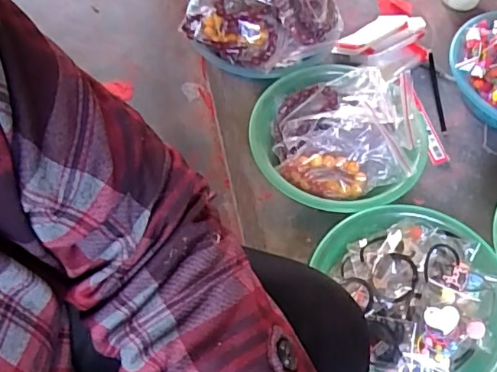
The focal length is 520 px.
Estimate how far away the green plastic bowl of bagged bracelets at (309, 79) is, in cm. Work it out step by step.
Edge pixels: (247, 139), (427, 139)
Actual size ≈ 24.9 cm
Size in pixels = 427 - 247 = 180 px
Distance = focal length × actual size / size in pixels = 520 × 24.9 / 180 = 71.9 cm
